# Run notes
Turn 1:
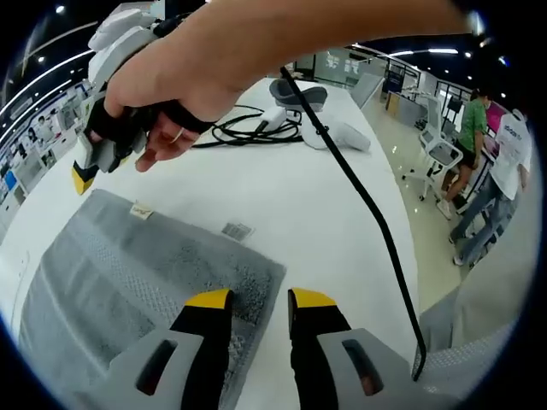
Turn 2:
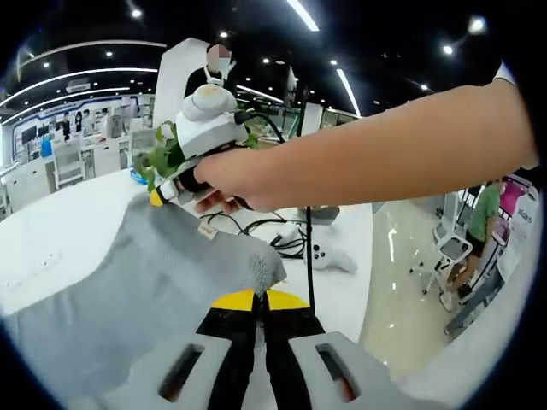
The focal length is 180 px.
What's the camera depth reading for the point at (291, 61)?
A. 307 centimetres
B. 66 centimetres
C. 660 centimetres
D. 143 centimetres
A
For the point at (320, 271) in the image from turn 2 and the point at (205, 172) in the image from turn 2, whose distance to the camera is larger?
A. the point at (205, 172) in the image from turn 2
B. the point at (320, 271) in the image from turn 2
B
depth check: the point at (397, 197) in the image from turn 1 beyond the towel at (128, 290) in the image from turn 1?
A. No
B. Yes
B
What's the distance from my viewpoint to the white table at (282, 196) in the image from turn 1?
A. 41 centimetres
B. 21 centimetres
B
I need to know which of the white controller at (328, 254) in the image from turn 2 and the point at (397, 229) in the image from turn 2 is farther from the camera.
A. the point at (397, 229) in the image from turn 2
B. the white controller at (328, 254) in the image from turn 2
A
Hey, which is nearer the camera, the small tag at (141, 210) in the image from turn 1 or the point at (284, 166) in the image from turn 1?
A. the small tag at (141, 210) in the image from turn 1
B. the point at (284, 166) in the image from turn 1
A
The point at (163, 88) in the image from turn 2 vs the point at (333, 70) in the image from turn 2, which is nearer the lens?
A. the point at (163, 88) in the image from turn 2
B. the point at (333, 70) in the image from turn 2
A
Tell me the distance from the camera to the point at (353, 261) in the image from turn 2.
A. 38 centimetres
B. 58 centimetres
A
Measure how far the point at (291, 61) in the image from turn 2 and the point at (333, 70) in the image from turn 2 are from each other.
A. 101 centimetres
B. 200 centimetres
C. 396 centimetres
A
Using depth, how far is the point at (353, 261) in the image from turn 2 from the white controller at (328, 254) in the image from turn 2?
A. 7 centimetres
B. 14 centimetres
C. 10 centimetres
A
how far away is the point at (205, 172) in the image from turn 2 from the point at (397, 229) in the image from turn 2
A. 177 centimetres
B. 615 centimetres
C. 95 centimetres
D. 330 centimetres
D
